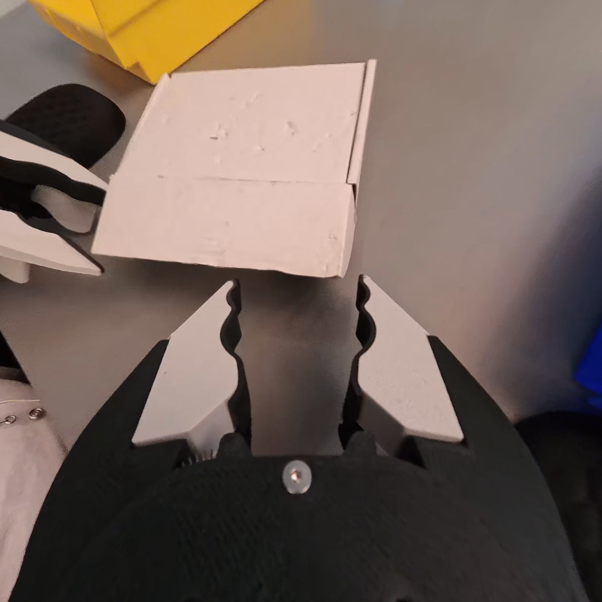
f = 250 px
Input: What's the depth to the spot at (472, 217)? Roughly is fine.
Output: 18cm
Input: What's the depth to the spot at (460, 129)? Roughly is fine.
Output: 20cm
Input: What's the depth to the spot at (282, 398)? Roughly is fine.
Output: 15cm
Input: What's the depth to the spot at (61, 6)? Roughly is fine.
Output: 31cm
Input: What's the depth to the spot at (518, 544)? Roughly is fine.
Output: 4cm
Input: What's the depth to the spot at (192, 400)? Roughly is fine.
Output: 7cm
